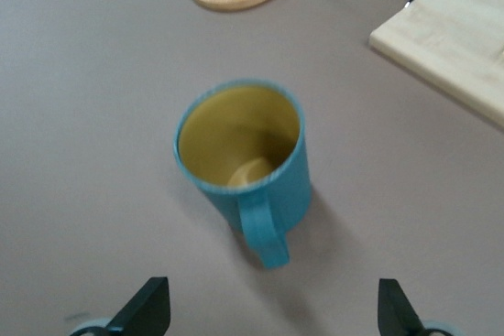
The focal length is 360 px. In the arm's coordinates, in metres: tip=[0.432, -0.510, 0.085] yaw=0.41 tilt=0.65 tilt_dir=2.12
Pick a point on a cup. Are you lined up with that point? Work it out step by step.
Cup: at (244, 157)
Spot straight below the gripper: (297, 326)
Gap right in the picture ≈ -0.042 m
Gap up in the picture ≈ 0.133 m
Picture right, in the arm's axes = (cos(yaw), sin(yaw)) = (cos(0.41), sin(0.41)) = (0.917, 0.399)
Picture up, in the arm's axes = (-sin(yaw), cos(yaw)) = (-0.399, 0.917)
Move = gap right × picture right + gap up × picture up = -0.042 × (0.917, 0.399) + 0.133 × (-0.399, 0.917) = (-0.092, 0.105) m
Target = tip + move = (0.432, -0.510) + (-0.092, 0.105) = (0.340, -0.405) m
Distance to move = √((-0.092)² + 0.105²) = 0.140 m
Lined up (within 0.02 m)? 0.140 ≥ 0.02, so no
